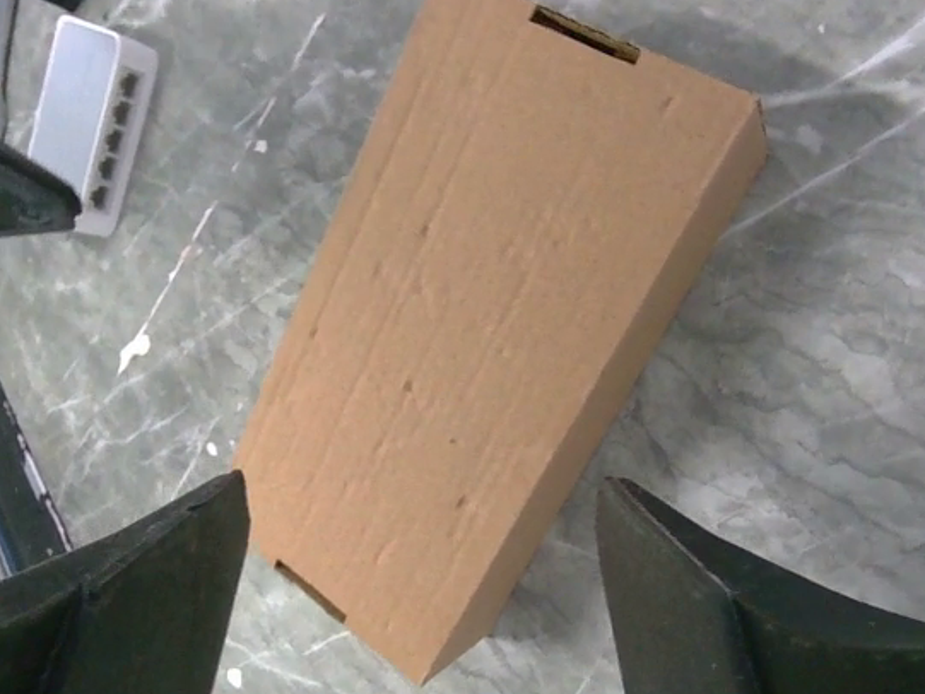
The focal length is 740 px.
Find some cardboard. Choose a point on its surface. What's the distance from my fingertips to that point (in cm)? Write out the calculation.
Where the fingertips would meet: at (422, 495), depth ≈ 14.9 cm
Cardboard: at (561, 161), depth ≈ 18.8 cm
Forward = object depth - fingertip depth = 18.8 - 14.9 = 3.9 cm
Right of the fingertips ≈ 3.4 cm
Down from the fingertips ≈ -7.9 cm
Straight-line distance = √(forward² + right² + down²) = √(3.9² + 3.4² + (-7.9)²) = 9.4 cm
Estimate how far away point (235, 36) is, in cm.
34.8
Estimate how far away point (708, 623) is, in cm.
8.5
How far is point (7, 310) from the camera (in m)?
0.476
